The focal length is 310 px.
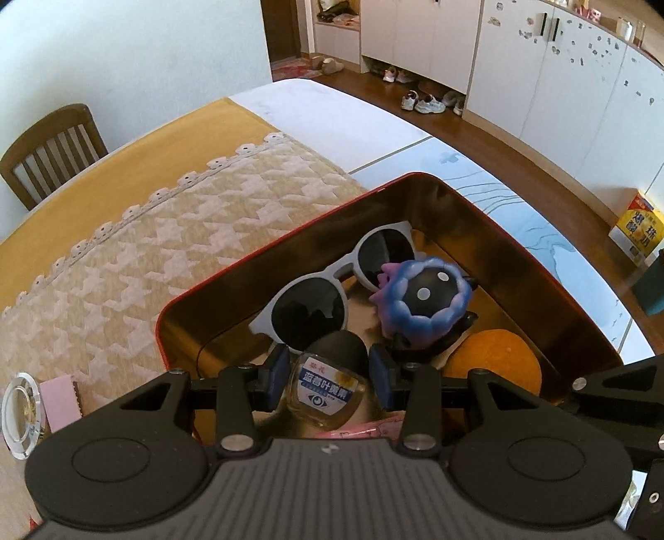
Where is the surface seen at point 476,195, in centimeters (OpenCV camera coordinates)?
(13.9, -7.6, 26.1)

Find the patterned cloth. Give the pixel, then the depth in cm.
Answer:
(165,249), 23.7 cm

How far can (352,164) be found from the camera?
0.942ft

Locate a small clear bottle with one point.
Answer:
(327, 388)

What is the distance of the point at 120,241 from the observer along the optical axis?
0.809ft

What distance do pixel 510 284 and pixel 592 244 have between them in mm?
1544

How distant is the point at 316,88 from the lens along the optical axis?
39.6 centimetres

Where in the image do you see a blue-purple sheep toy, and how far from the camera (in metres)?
(423, 299), 0.141 metres

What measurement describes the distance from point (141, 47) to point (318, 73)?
73.37 inches

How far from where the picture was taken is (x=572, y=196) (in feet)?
4.25

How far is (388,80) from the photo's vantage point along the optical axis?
6.502ft

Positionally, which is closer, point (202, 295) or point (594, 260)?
point (202, 295)

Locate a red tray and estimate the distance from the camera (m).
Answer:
[265,249], 0.152 m

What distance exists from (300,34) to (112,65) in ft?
7.44

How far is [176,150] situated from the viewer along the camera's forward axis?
12.60 inches

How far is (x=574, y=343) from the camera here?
0.439ft

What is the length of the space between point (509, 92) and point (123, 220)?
6.150 feet

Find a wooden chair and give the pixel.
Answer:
[50, 150]

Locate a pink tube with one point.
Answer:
(356, 432)

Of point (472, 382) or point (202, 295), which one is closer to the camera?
point (472, 382)

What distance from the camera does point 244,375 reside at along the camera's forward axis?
0.322 feet

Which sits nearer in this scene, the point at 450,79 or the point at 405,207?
the point at 405,207

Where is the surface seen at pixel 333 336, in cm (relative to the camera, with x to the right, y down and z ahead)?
(0.2, 2.9, 15.1)
